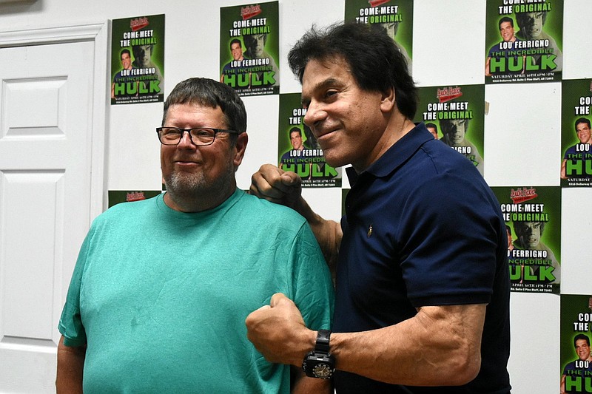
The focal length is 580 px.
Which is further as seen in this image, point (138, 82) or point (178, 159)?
point (138, 82)

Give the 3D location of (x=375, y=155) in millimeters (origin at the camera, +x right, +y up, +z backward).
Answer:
(164, 86, -1202)

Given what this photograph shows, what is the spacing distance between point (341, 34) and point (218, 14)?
47.2 inches

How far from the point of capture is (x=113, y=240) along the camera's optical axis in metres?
1.43

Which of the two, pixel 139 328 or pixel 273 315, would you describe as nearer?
pixel 273 315

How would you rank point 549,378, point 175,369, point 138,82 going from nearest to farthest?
point 175,369, point 549,378, point 138,82

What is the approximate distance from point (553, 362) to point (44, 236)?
201 centimetres

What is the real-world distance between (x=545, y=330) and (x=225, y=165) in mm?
1186

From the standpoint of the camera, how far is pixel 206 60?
7.47 feet

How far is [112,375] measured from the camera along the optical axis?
1292 millimetres

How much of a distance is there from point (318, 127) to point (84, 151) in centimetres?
151

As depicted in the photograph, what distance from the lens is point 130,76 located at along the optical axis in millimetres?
2365

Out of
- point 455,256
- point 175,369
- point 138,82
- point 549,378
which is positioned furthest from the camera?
point 138,82

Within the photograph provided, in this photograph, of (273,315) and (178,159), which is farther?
(178,159)

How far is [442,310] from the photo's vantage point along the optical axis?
0.94 meters

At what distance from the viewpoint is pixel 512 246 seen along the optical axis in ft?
6.33

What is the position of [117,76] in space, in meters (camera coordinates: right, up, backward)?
(-0.73, 0.49, -2.38)

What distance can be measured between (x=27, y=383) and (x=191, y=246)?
1.54 meters

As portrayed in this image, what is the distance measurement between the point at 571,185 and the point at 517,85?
1.21ft

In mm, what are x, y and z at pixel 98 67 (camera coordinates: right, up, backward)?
(-812, 532, -2387)

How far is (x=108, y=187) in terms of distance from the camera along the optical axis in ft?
7.80

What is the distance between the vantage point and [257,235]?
4.42 ft

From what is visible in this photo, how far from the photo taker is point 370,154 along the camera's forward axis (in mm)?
1207
